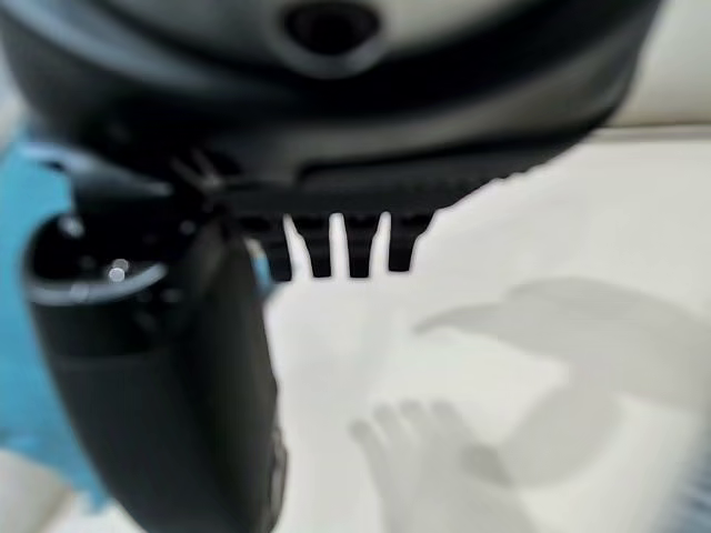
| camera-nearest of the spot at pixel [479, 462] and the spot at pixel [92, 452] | The spot at pixel [92, 452]. |
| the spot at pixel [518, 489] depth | 22.1 centimetres. |
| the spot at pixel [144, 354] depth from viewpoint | 5.9 centimetres. |
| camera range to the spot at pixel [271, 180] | 6.3 centimetres. |
